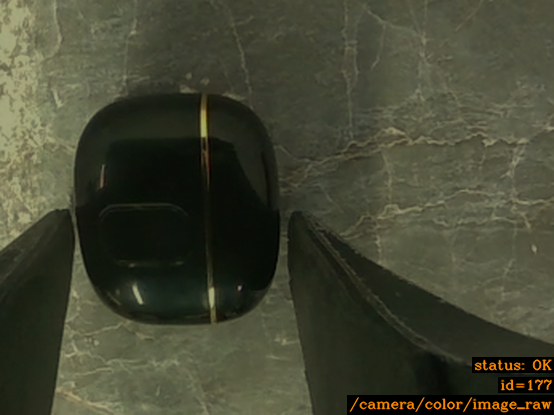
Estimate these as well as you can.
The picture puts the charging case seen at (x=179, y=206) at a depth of 13.4 centimeters.
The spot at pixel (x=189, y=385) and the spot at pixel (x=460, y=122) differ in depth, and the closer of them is the spot at pixel (x=460, y=122).
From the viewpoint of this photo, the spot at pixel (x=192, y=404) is 17.6 centimeters away.
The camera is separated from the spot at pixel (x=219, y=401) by 17.6 centimeters.
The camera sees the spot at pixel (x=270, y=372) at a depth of 17.3 centimeters.
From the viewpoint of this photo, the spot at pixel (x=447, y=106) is 14.9 centimeters away.
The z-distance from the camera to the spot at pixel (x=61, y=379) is 17.0 centimeters.
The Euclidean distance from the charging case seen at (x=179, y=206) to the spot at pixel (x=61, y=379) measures 7.1 centimeters.
